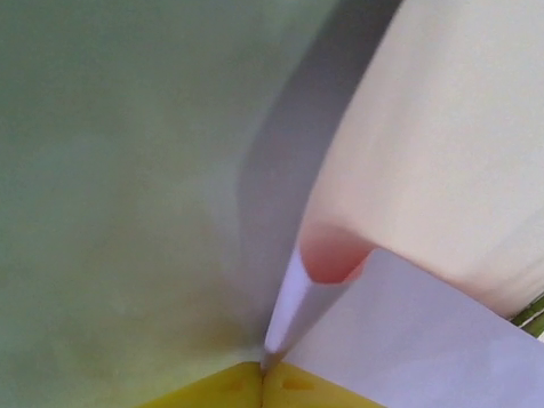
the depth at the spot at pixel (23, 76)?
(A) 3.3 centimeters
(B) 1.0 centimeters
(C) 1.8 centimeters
A
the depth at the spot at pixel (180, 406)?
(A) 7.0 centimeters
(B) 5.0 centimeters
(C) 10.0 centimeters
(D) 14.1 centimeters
A
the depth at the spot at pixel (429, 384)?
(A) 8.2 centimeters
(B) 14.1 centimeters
B
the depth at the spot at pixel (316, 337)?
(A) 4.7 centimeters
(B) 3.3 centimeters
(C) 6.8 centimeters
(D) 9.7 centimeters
D
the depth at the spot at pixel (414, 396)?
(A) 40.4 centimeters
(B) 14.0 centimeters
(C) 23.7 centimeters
B
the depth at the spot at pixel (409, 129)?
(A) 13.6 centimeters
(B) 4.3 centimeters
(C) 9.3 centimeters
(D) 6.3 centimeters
D
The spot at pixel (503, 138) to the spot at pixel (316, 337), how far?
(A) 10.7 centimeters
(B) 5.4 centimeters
B
